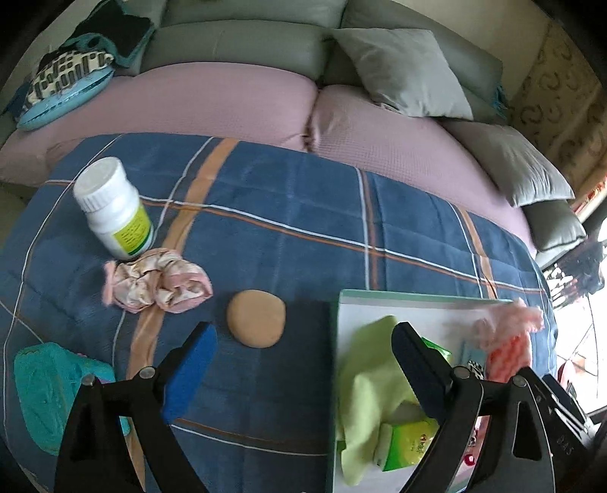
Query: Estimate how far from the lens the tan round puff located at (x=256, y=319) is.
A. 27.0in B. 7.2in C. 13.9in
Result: B. 7.2in
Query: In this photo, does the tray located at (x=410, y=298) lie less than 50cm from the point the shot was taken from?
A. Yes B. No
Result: A. Yes
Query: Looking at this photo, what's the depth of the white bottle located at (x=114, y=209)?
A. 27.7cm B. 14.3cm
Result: B. 14.3cm
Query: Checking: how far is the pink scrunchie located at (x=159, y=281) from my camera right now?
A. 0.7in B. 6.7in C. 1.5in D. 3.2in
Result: B. 6.7in
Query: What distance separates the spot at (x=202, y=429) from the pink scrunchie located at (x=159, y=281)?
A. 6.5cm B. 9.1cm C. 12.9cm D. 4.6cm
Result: C. 12.9cm
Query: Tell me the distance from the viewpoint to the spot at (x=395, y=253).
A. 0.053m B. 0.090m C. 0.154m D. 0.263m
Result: D. 0.263m
